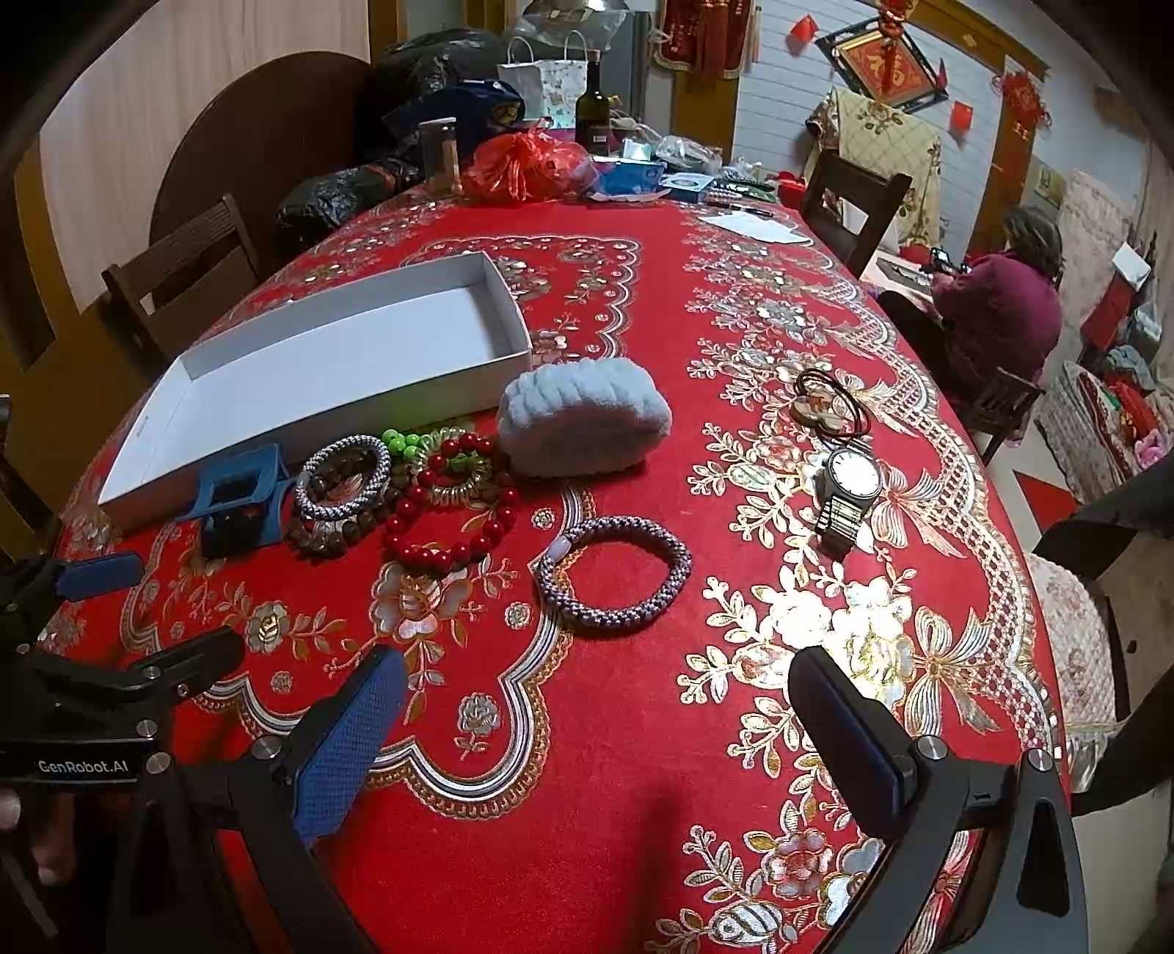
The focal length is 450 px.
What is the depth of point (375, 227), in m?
0.59
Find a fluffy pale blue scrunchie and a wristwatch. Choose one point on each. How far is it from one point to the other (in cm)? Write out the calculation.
Fluffy pale blue scrunchie: pixel (585, 415), depth ~ 19.8 cm
Wristwatch: pixel (850, 478), depth ~ 21.5 cm
Offset across the image ~ 14.4 cm
Depth offset = 21.5 - 19.8 = 1.7 cm
Total distance = sqrt(offset across the image**2 + depth offset**2) = sqrt(14.4**2 + 1.7**2) = 14.5 cm
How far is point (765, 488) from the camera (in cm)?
22.6
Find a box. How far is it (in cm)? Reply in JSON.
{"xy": [425, 343], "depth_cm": 31.3}
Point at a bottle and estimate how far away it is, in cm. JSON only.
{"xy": [593, 137], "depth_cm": 72.5}
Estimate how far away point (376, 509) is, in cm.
20.6
